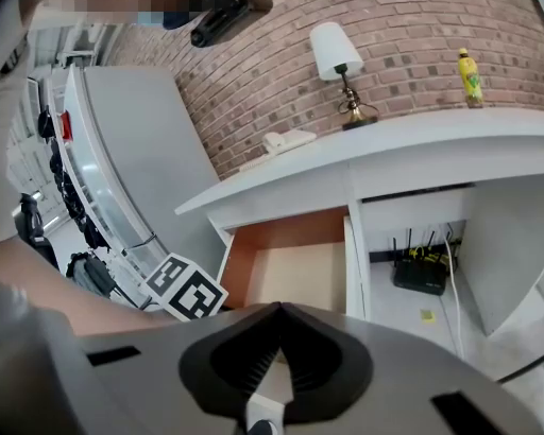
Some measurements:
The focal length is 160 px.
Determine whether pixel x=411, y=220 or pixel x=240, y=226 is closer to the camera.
Pixel x=240, y=226.
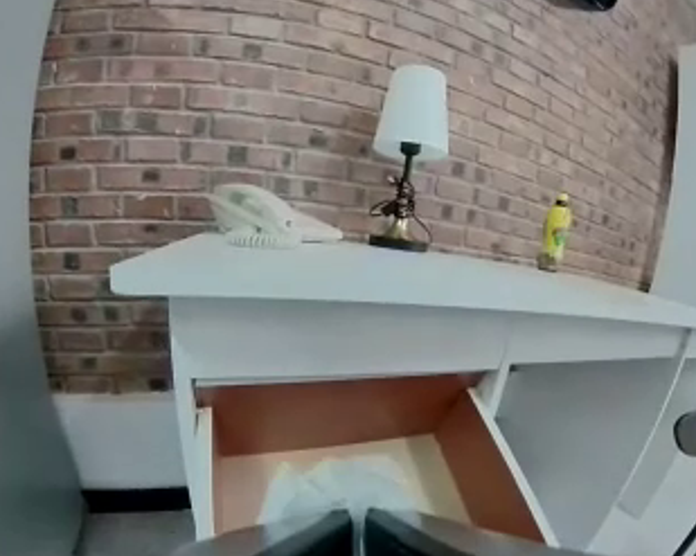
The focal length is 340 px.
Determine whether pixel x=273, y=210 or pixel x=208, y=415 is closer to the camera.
Pixel x=208, y=415.
